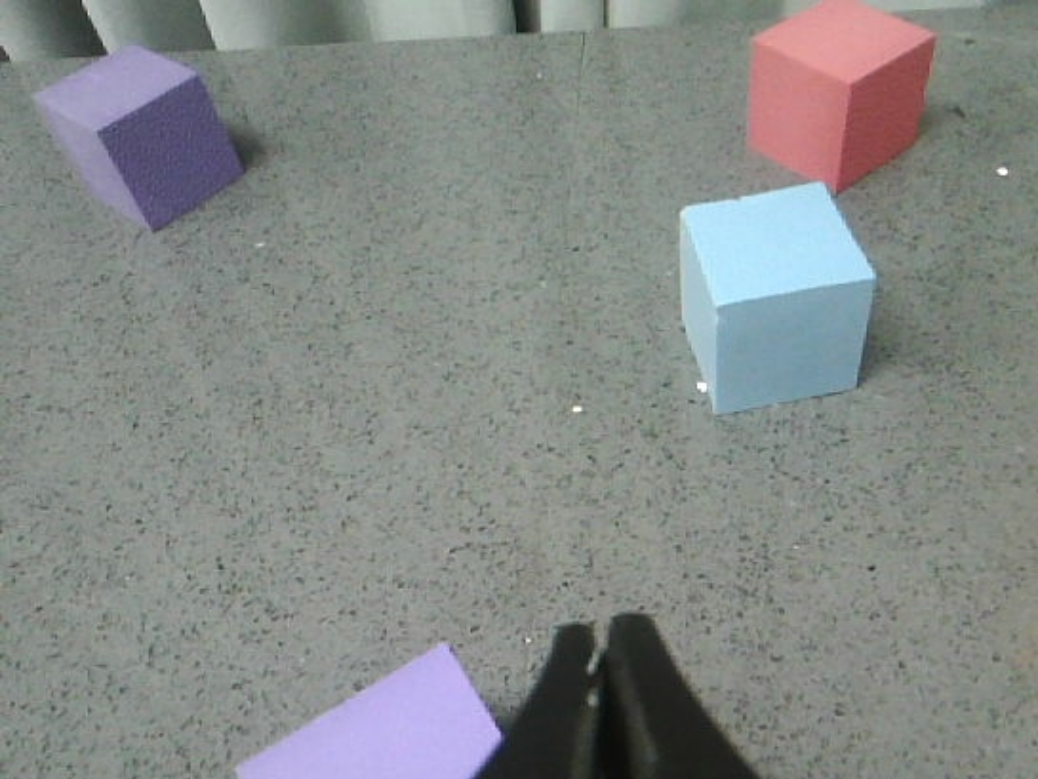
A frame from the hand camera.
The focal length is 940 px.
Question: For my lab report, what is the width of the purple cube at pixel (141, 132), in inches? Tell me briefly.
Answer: The purple cube at pixel (141, 132) measures 3.0 inches across.

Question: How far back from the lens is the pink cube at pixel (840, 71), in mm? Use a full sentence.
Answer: The range from the camera to the pink cube at pixel (840, 71) is 427 millimetres.

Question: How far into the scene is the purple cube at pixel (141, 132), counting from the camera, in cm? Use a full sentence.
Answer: The purple cube at pixel (141, 132) lies at roughly 45.9 centimetres from the camera.

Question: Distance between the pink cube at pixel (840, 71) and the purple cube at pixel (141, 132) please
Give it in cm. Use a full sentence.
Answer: Between the pink cube at pixel (840, 71) and the purple cube at pixel (141, 132), the distance is 33.3 centimetres.

